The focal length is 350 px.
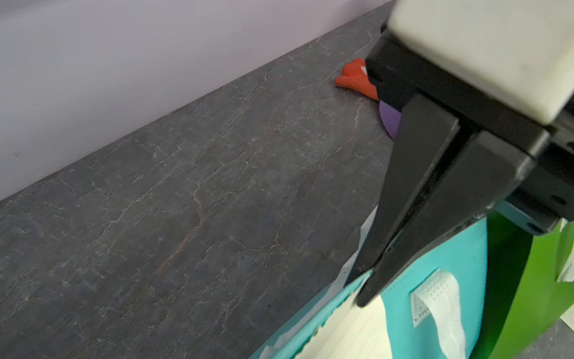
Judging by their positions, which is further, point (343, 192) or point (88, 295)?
point (343, 192)

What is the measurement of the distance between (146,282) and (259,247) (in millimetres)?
125

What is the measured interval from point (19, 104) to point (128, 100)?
0.113m

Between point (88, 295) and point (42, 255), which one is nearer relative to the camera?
point (88, 295)

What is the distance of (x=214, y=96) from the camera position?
1.812 ft

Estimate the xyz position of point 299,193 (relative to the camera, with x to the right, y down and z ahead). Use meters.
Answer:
(0.017, 0.019, 0.449)

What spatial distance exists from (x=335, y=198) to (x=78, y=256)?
0.985ft

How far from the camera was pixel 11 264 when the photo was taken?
0.386 metres

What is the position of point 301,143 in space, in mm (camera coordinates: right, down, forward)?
(22, -44, 501)

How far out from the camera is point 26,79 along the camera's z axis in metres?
0.400

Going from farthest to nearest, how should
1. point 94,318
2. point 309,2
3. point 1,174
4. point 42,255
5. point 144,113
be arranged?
point 309,2 → point 144,113 → point 1,174 → point 42,255 → point 94,318

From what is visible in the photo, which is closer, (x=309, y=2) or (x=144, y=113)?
(x=144, y=113)

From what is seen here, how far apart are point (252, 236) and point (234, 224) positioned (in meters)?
0.027

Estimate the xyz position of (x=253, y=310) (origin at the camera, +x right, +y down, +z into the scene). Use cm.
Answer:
(-3.4, 13.1, 36.0)

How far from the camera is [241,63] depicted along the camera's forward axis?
574 mm

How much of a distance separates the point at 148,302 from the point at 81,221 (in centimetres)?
13.1

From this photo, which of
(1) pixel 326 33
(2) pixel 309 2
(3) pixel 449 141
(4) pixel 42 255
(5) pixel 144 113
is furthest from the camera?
(1) pixel 326 33

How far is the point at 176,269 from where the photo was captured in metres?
0.385

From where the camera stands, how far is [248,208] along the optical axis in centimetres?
43.5

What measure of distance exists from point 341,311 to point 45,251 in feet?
1.290

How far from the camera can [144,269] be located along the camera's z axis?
385 millimetres

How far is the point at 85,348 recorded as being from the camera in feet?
1.103

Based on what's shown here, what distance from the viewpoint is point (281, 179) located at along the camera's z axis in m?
0.462
